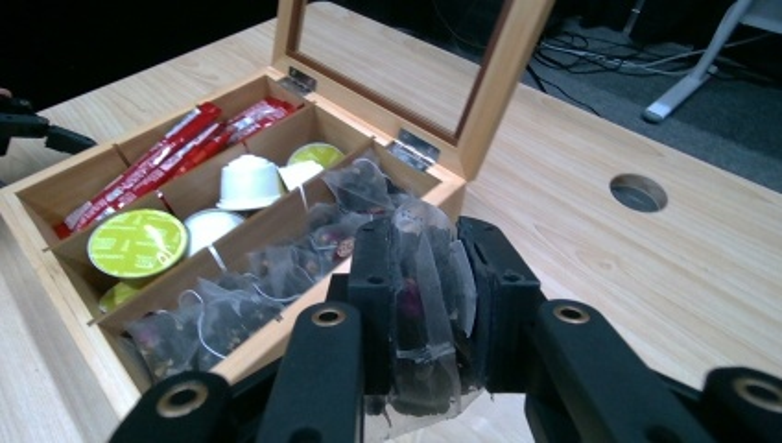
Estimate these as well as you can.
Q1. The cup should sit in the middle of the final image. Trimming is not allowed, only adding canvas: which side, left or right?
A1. left

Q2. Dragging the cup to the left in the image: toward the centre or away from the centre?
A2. away from the centre

